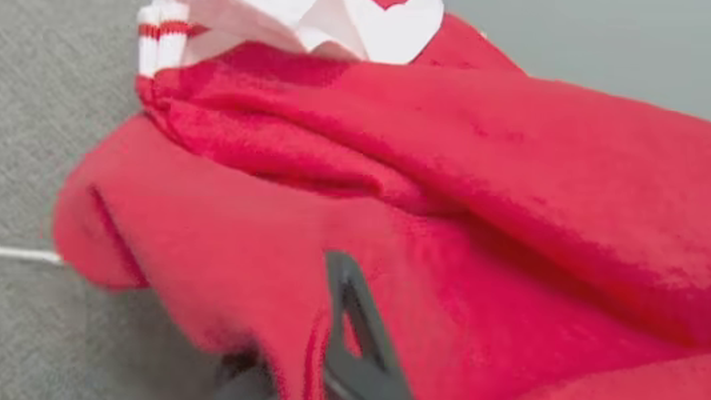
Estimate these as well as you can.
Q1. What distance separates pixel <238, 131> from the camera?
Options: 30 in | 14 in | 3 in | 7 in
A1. 7 in

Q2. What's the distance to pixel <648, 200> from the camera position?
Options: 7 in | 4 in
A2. 7 in

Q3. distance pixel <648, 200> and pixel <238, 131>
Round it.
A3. 4 in

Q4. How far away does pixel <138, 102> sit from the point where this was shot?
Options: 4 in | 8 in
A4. 8 in

